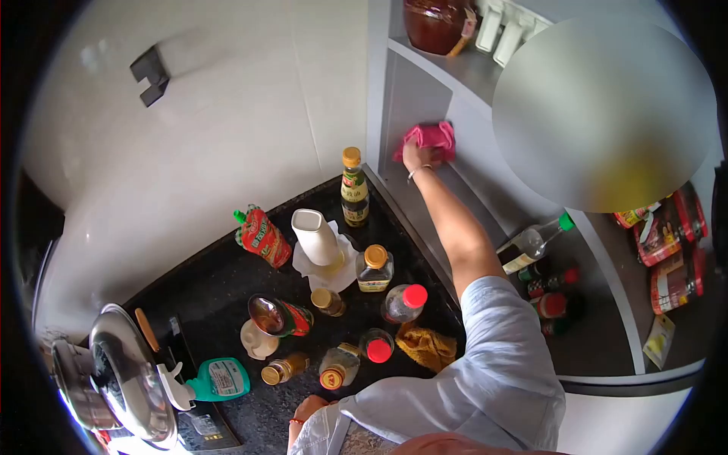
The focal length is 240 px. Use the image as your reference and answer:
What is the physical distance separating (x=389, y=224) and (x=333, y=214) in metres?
0.148

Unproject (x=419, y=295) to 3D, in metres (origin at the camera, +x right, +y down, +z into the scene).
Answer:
(0.062, 0.105, 0.308)

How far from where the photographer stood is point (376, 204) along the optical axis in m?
0.598

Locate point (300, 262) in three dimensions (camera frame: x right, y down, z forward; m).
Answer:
(-0.180, 0.105, 0.552)

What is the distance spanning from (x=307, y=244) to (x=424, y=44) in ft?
1.197

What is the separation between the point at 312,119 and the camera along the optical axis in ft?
1.341

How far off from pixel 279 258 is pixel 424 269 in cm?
34.9

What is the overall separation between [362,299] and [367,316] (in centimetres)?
4.2

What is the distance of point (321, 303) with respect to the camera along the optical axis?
1.112 feet

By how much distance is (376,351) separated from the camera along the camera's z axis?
0.309 m

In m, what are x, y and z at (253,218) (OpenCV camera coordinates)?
(-0.250, -0.004, 0.441)

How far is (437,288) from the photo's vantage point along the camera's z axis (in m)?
0.500

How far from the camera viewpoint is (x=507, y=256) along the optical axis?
1.501 feet

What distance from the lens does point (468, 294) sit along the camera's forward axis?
0.290 m

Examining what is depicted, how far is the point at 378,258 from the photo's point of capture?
0.331m

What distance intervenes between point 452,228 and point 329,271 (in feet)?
1.012

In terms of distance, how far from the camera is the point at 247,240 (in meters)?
0.434
